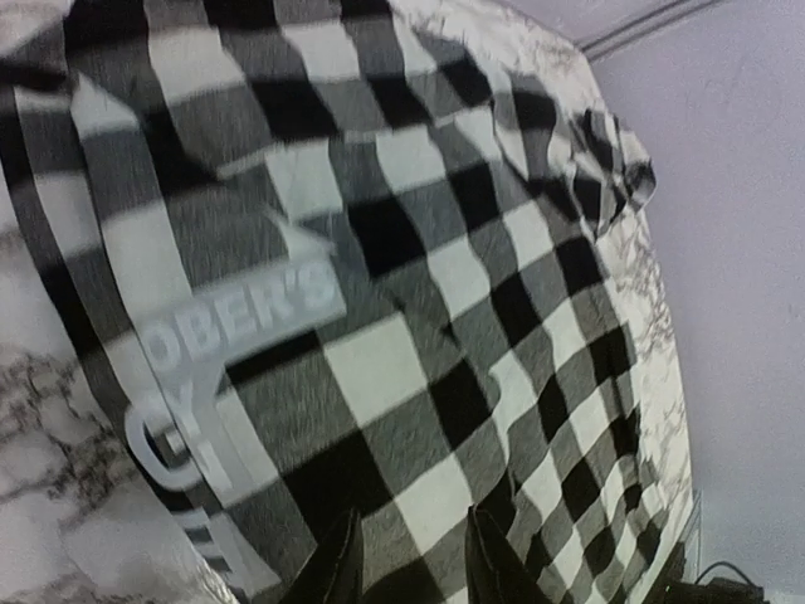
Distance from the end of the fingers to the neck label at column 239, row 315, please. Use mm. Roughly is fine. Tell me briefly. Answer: 95 mm from the fingertips.
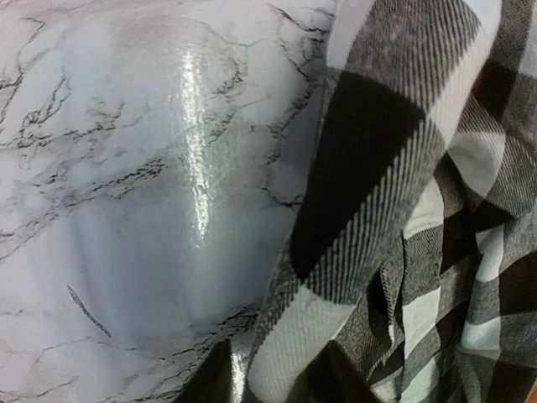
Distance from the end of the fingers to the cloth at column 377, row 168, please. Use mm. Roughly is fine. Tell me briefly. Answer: 75 mm from the fingertips.
